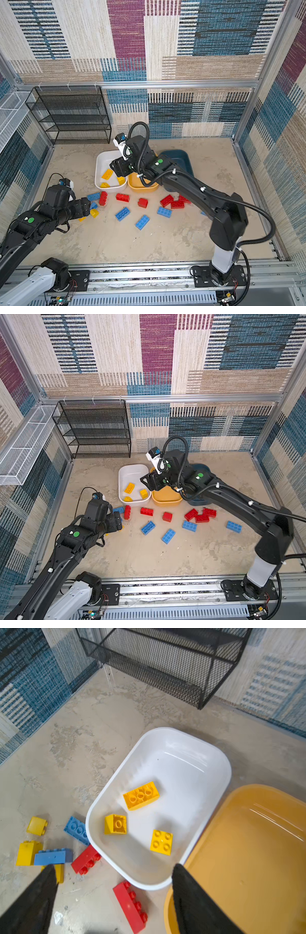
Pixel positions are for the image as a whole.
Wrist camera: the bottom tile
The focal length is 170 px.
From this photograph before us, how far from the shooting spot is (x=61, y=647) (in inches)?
17.50

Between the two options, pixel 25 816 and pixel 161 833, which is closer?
pixel 161 833

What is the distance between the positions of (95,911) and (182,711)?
435 millimetres

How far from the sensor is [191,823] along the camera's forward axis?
1.098ft

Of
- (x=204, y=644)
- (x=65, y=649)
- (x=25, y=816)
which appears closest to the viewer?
(x=25, y=816)

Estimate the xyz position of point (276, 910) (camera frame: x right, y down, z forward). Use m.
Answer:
(0.170, 0.172, 0.293)

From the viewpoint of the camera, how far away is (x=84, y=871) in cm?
28.5

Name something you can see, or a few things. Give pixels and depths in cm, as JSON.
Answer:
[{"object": "shallow white plastic tub", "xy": [190, 771], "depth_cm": 37.7}, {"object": "yellow-orange plastic tub", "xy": [269, 853], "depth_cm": 32.1}]

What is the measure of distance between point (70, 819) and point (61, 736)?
223mm

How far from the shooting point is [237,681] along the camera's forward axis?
415 millimetres

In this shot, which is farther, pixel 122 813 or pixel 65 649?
pixel 65 649

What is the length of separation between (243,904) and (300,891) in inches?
3.13

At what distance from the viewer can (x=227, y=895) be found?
0.298m

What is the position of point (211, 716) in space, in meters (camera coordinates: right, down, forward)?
(0.127, -0.137, 0.432)

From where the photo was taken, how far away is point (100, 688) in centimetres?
48.7

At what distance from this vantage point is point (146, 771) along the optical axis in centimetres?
38.1

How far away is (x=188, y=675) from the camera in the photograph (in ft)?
1.394
